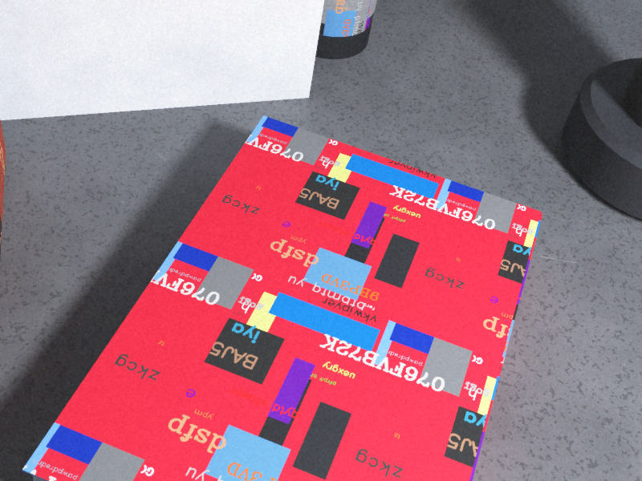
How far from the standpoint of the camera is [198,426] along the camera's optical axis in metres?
0.287

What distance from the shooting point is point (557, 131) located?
18.44 inches

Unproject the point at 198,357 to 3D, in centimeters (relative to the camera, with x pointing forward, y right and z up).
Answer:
(30.5, -4.3, -4.1)

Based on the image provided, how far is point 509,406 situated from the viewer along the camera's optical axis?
0.344m

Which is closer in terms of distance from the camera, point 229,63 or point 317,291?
point 317,291

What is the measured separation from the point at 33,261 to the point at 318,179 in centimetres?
12.5

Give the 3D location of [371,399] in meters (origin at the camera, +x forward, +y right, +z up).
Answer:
(0.303, 0.018, -0.056)

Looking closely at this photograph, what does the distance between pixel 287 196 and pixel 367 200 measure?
0.112 ft

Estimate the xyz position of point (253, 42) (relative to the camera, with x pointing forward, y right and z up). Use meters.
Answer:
(0.422, -0.033, 0.097)

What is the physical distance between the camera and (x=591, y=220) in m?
0.424

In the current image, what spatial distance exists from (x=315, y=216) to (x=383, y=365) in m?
0.076

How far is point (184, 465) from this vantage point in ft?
0.908

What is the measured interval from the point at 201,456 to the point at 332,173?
14.7cm

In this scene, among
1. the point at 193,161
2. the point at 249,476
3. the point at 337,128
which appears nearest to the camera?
the point at 249,476

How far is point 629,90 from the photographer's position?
1.413 feet

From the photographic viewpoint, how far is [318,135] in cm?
39.4

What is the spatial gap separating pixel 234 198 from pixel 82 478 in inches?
5.30

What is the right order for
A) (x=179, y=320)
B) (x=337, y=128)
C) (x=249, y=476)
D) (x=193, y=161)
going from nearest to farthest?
(x=249, y=476)
(x=179, y=320)
(x=193, y=161)
(x=337, y=128)

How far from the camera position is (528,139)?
1.510ft

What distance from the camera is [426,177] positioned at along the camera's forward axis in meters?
0.385

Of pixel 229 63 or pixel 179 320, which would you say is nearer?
pixel 179 320

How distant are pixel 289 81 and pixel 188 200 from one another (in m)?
0.093

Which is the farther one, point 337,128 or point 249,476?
point 337,128
